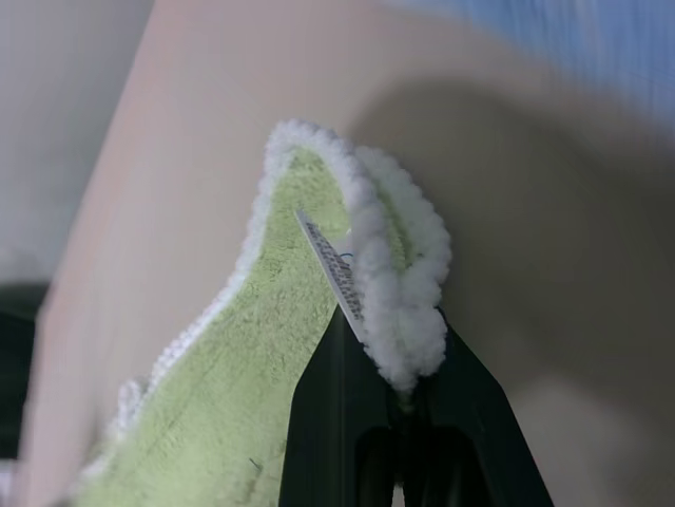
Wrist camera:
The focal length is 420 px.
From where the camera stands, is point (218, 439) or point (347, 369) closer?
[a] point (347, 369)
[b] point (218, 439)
a
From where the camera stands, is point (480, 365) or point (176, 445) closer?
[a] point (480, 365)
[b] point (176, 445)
a
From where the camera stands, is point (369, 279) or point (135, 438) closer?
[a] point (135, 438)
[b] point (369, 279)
b
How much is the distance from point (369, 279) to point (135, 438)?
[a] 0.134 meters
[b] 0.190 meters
b
